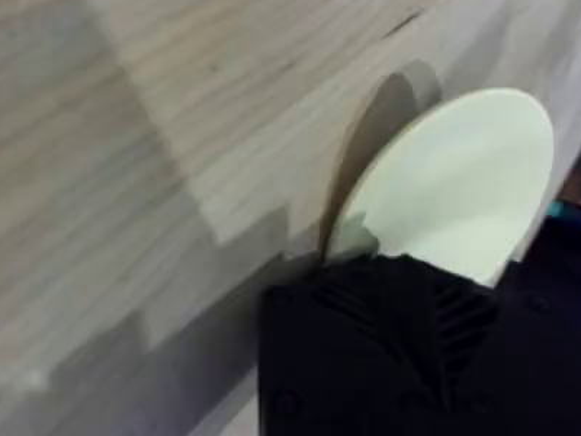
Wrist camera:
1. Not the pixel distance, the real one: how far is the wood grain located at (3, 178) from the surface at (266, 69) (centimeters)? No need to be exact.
Roughly 7 centimeters.
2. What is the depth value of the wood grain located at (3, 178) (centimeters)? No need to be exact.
Its depth is about 8 centimeters.
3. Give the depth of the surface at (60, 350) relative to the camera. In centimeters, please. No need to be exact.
About 10 centimeters.
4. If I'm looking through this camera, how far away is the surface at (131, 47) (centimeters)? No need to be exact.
The depth is 10 centimeters.
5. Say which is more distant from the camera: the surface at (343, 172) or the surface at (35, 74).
The surface at (343, 172), I'd say.
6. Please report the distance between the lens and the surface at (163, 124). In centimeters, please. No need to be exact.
Maybe 11 centimeters.
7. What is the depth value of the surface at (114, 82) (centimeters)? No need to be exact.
The depth is 10 centimeters.
